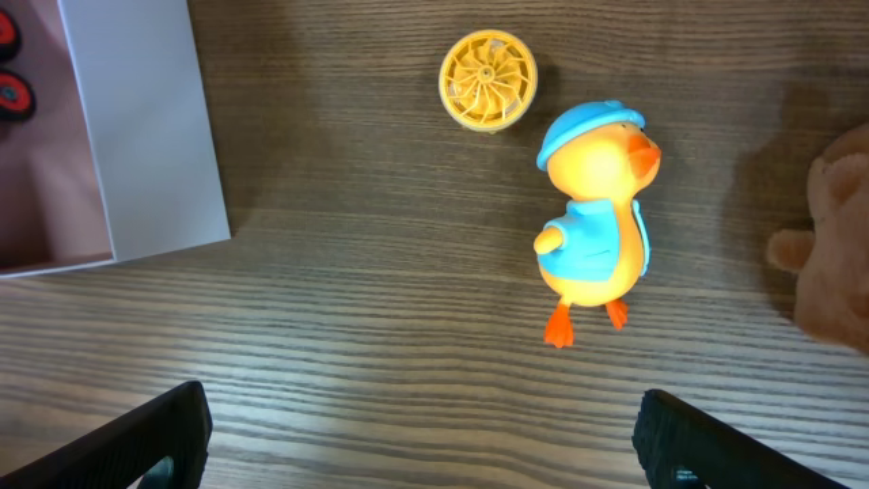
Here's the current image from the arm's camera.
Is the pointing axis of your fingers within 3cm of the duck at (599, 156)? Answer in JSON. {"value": false}
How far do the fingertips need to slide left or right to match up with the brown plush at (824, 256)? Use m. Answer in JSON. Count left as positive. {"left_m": -0.189}
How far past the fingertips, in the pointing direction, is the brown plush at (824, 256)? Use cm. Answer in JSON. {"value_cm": 11.8}
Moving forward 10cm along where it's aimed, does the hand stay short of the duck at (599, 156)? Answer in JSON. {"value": true}
